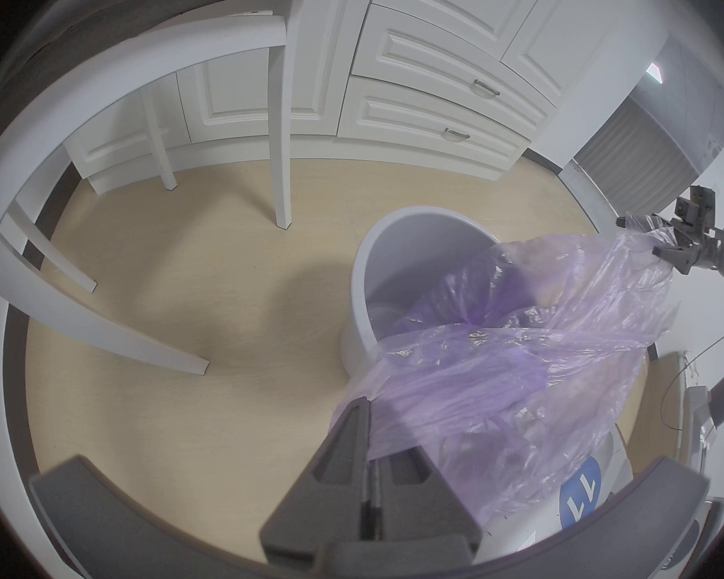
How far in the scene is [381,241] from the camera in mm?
204

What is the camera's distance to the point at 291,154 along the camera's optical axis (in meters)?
0.56

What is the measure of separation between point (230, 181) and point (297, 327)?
0.45 meters

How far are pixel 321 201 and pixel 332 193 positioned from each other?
0.151 feet

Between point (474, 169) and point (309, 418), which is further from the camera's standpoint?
point (474, 169)

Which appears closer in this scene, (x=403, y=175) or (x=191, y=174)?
(x=191, y=174)

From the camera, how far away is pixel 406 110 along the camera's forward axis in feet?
1.62

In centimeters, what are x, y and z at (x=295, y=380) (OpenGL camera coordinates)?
(-11.1, -15.1, -33.0)

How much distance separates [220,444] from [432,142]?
948 millimetres

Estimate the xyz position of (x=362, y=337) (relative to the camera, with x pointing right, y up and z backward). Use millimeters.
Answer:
(0, -33, -146)

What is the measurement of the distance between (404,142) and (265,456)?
33.86 inches

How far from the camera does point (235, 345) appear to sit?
1.079 ft

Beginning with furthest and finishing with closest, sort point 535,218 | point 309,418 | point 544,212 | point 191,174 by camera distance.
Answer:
point 544,212 → point 535,218 → point 191,174 → point 309,418

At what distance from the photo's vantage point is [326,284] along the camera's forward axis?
0.42 meters

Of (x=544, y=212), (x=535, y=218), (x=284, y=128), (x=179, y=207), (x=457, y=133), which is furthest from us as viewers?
(x=544, y=212)

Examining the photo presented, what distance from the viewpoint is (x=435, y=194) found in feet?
2.15

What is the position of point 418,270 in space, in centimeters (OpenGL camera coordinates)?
(8.4, 2.9, -30.9)

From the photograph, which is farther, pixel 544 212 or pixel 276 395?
pixel 544 212

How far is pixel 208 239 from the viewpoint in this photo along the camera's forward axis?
401 millimetres

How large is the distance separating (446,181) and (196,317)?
869mm

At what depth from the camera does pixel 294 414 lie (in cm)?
30.4

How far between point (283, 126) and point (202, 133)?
360mm

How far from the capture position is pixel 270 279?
1.302 ft
